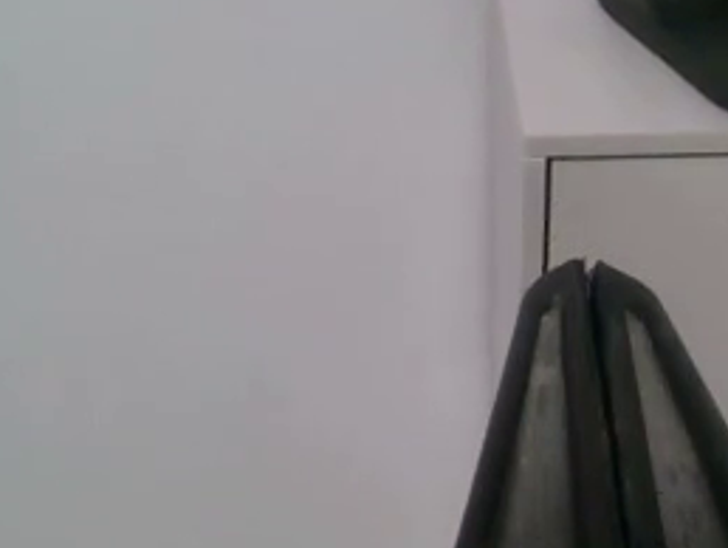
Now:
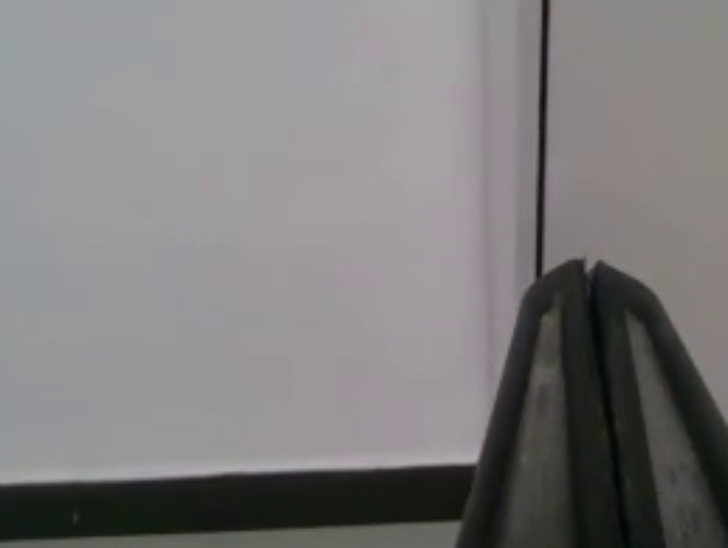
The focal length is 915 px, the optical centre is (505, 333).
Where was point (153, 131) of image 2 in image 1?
[216, 370]
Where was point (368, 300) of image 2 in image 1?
[389, 487]
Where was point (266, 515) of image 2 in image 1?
out of view
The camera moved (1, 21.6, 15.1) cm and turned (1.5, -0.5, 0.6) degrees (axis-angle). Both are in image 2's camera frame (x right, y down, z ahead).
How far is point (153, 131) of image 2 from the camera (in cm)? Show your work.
In image 1: (216, 370)
Lens distortion: small
Corrected for the turn = (216, 370) rotated by (-1.5, 0.5, -0.6) degrees = (225, 397)
Shift in y = 397 - 131 = 266 px
Pixels from centre = 397 - 333 = 64 px
Depth = (focal length * move down - pixels from centre * move ahead) / shift = (915 * 21.6 - 64 * 15.1) / 266 = (19764 - 966.4) / 266 = 18797.6 / 266 = 70.7 cm
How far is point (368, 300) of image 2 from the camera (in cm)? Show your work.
In image 1: (389, 487)
Lens distortion: small
Corrected for the turn = (389, 487) rotated by (-1.5, 0.5, -0.6) degrees = (398, 513)
Shift in y = 513 - 300 = 213 px
Pixels from centre = 513 - 333 = 180 px
Depth = (focal length * move down - pixels from centre * move ahead) / shift = (915 * 21.6 - 180 * 15.1) / 213 = (19764 - 2718) / 213 = 17046 / 213 = 80.0 cm
